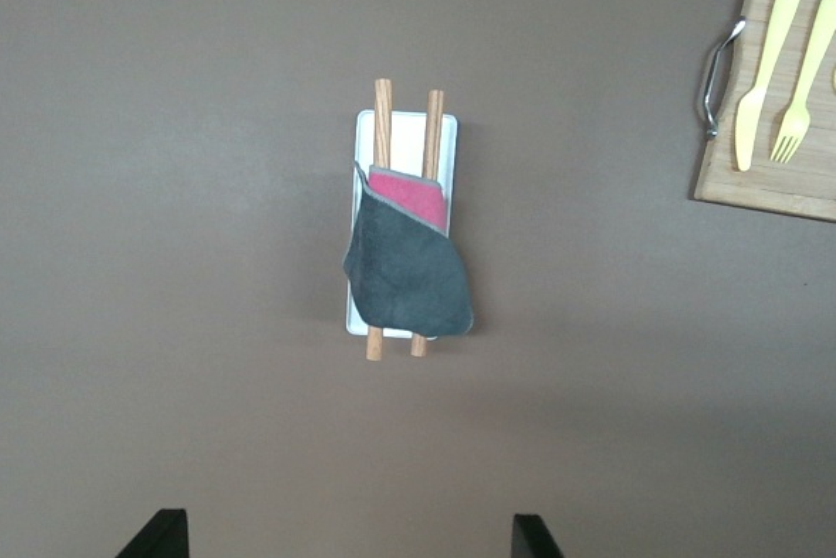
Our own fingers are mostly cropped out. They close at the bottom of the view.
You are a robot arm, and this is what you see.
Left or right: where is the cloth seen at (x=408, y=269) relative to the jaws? Right.
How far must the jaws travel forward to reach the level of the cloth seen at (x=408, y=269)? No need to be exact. 34 centimetres.
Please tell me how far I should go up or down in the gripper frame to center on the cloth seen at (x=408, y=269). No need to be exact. Up: 9 centimetres.
